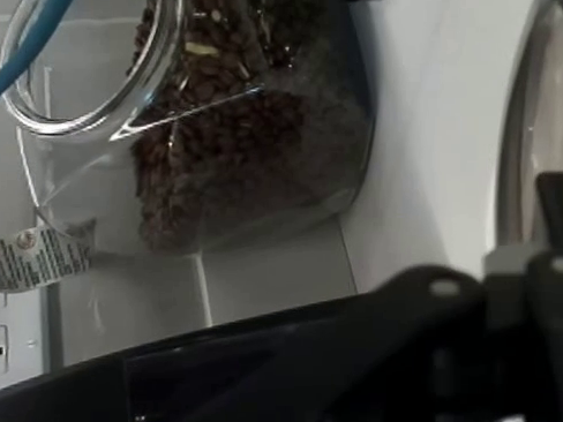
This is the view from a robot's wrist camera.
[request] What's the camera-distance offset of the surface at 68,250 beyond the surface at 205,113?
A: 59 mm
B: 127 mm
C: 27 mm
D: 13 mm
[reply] B
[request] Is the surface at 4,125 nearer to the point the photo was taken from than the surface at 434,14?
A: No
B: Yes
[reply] A
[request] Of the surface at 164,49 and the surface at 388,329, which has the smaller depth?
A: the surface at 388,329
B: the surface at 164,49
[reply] A
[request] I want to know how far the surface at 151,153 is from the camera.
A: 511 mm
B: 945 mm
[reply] A
